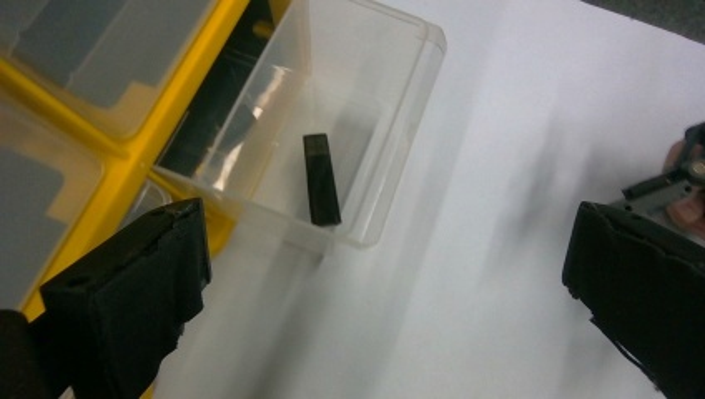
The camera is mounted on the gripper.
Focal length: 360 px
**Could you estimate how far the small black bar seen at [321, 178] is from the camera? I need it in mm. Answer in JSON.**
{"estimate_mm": 229}

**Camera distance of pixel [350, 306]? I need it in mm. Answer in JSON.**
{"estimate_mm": 237}

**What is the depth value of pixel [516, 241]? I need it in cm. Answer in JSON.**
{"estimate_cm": 25.6}

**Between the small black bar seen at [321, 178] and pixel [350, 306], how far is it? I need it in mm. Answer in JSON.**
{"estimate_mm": 86}

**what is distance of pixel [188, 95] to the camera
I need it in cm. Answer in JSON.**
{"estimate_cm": 15.0}

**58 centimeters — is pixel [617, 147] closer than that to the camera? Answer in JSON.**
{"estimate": true}

